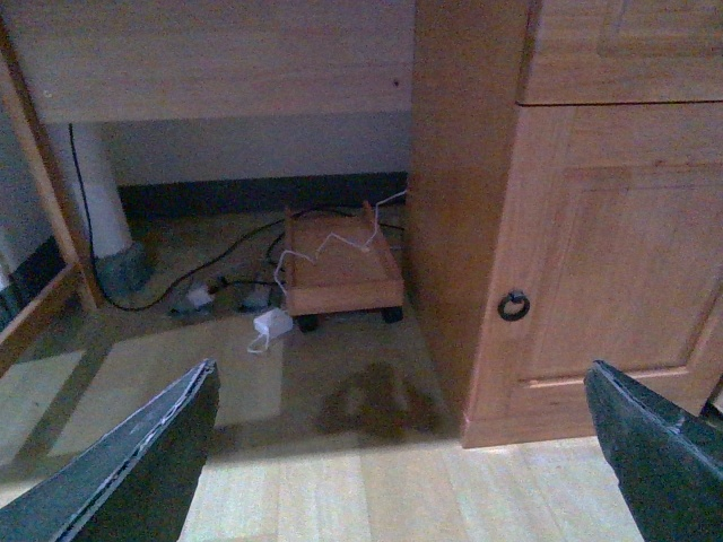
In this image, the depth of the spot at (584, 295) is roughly 23 inches.
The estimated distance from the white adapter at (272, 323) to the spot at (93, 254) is 18 inches.
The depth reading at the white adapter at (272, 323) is 39 inches.
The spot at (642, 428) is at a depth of 3 inches.
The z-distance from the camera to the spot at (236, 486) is 27 inches.
